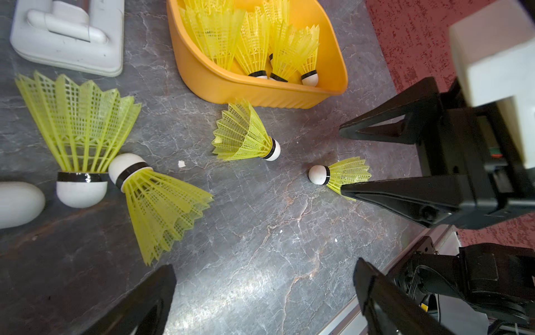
TCP line-up move for the gripped shuttlecock seen at column 84, row 119 - Left: 11.6 centimeters, up: 5.9 centimeters.
forward gap from fingertips along the approach axis to the gripped shuttlecock seen at column 84, row 119 - 5.8 centimeters.
the shallow orange-yellow plastic storage box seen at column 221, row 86 relative offset (hand frame) - Left: 4.2 centimeters, up: 7.0 centimeters, forward: 13.6 centimeters.
